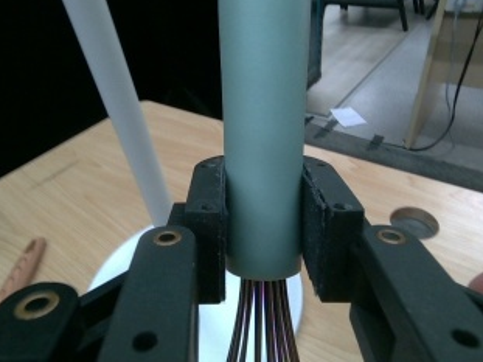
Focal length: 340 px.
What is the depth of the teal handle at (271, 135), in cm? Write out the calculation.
Real size ~ 2.1 cm
Opposite edges: (224, 135), (303, 135)
Size in pixels = 303 - 224 = 79 px
Depth = focal length * real size / size in pixels = 340 * 2.1 / 79 = 9.0 cm
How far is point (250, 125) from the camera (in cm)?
8.7
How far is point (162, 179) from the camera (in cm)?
23.6
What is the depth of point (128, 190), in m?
0.469
